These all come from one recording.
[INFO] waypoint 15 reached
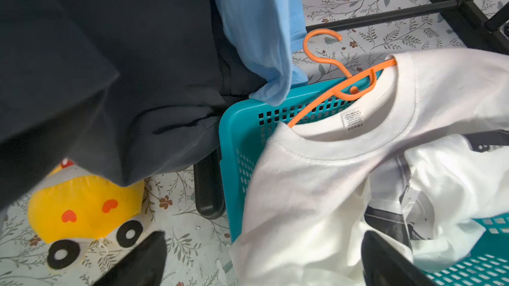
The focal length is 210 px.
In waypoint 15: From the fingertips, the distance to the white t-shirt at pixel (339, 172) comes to 5.1 inches.
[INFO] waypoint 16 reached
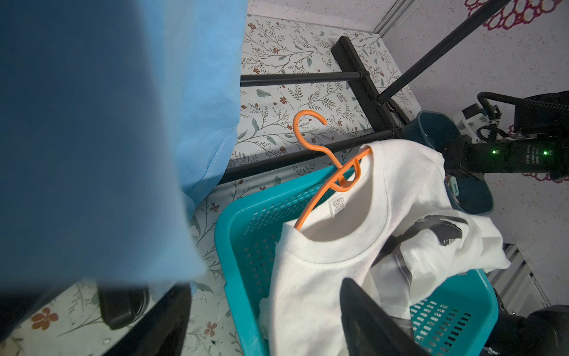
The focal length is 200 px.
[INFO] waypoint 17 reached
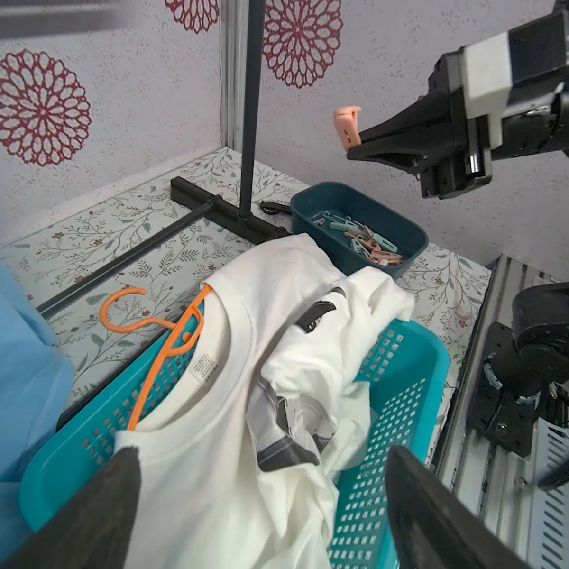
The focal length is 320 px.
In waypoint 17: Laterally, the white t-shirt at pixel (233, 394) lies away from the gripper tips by 1.3 inches to the left.
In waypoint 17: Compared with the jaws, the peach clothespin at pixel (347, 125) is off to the right.
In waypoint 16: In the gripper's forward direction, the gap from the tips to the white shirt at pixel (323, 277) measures 2.7 inches.
